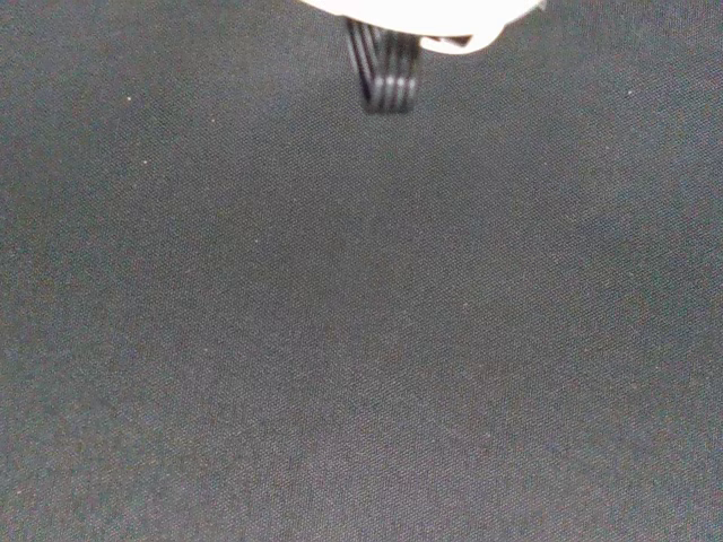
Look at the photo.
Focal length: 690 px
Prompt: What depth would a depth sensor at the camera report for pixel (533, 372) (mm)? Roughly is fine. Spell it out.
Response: One hundred ninety-five millimetres.

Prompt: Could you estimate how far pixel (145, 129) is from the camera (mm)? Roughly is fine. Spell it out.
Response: One hundred ninety-five millimetres.

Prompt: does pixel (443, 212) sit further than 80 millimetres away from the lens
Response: Yes.

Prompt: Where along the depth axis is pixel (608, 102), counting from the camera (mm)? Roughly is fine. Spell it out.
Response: Two hundred two millimetres.

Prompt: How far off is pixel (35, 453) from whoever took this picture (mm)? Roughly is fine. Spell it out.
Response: One hundred eighty-seven millimetres.

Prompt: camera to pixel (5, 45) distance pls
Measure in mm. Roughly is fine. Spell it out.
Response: One hundred ninety-five millimetres.

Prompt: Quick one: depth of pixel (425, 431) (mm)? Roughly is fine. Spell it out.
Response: One hundred ninety-two millimetres.

